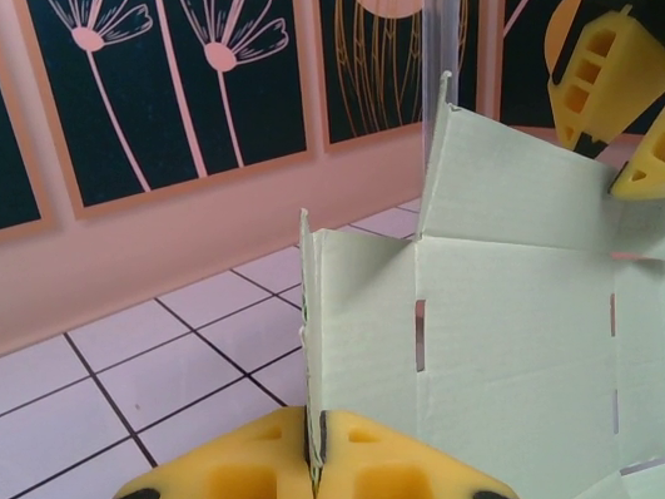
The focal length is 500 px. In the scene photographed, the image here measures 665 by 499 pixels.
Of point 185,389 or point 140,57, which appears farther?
point 140,57

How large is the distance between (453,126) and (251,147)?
52.4 centimetres

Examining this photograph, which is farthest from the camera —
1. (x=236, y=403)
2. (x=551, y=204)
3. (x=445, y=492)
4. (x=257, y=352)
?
(x=257, y=352)

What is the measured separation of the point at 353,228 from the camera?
707 mm

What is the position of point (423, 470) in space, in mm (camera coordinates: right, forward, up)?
(13, 68, -30)

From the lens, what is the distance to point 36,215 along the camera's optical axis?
49.0 centimetres

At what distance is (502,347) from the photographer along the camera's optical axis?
172 mm

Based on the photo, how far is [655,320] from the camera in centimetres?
25.4

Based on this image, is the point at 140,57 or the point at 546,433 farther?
the point at 140,57

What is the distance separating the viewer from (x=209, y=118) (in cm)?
59.0

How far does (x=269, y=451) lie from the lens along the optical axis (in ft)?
0.239

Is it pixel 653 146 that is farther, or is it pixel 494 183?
pixel 653 146

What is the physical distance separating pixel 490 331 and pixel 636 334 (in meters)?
0.122

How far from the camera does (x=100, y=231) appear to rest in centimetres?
53.4

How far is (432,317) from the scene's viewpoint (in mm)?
146

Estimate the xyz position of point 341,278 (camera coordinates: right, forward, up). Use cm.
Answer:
(0.2, 11.6, -0.7)

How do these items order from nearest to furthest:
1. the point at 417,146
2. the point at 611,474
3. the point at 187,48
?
the point at 611,474
the point at 187,48
the point at 417,146

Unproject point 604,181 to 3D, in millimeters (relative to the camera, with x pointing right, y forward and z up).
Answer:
(111, 207, 28)

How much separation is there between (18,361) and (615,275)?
0.490 m

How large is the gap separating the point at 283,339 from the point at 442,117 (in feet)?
1.159

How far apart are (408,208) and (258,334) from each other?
1.253 feet

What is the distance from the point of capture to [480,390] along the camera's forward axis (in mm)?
163

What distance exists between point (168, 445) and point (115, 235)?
0.286m
